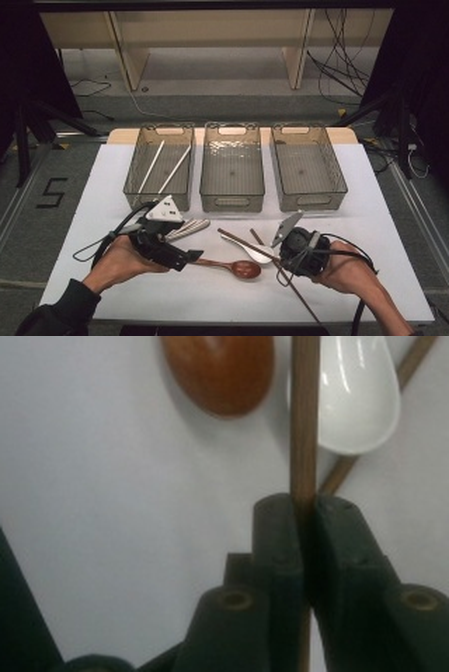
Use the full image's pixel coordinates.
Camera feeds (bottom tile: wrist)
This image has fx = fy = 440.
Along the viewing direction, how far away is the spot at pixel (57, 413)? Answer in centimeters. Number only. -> 17.4
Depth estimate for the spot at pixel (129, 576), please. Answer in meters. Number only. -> 0.172
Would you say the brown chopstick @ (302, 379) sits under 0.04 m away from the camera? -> nope
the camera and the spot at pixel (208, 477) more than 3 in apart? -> yep
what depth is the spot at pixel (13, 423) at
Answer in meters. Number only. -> 0.174
